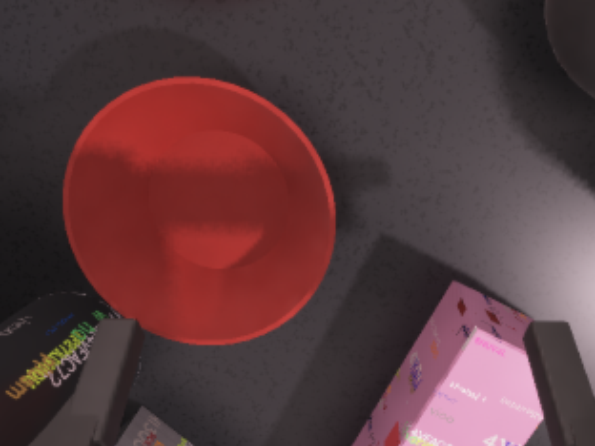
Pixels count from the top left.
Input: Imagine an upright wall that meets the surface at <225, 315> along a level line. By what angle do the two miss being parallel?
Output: Approximately 31°.
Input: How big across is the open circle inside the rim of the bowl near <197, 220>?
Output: Approximately 3.3 inches.
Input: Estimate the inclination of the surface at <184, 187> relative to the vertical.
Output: Approximately 90°.
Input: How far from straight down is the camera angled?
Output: Approximately 16°.
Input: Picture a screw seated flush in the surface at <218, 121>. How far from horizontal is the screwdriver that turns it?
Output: Approximately 35°.
